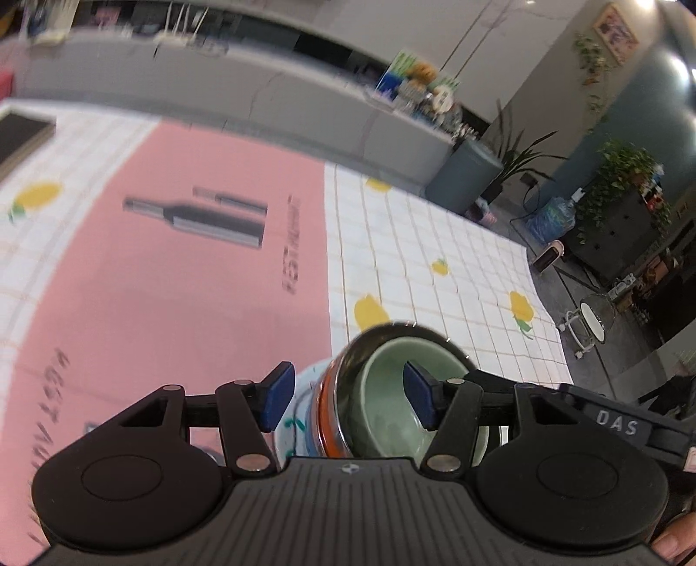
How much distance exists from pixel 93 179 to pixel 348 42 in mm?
1446

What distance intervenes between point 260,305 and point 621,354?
2.882 metres

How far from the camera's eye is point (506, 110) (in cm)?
154.3

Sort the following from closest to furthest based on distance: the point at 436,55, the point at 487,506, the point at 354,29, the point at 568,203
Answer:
the point at 487,506, the point at 354,29, the point at 436,55, the point at 568,203

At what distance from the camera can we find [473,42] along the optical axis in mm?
1219

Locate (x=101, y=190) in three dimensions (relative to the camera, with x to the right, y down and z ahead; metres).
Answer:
(-0.288, -0.116, 0.283)

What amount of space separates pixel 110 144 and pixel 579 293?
2763mm

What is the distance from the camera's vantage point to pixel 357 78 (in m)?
1.415

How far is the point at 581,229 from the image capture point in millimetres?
2096

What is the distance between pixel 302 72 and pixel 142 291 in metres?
1.340

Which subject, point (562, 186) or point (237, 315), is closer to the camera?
point (237, 315)

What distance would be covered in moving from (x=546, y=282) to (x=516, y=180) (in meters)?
0.775

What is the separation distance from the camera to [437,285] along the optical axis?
1.509 ft

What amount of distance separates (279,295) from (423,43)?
1.601m

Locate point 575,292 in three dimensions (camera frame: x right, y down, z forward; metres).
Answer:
(1.712, 0.014, 2.028)

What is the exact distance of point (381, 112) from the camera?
1331 mm

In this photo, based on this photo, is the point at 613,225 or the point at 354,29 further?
the point at 613,225

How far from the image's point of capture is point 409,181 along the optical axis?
5.343ft

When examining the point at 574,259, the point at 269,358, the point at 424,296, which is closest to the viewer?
the point at 269,358

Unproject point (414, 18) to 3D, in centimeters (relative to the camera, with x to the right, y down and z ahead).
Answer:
(31.3, -130.3, 112.8)

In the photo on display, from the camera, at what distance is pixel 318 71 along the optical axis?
4.245ft

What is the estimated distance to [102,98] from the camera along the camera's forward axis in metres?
0.953

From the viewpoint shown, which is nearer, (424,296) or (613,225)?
(424,296)
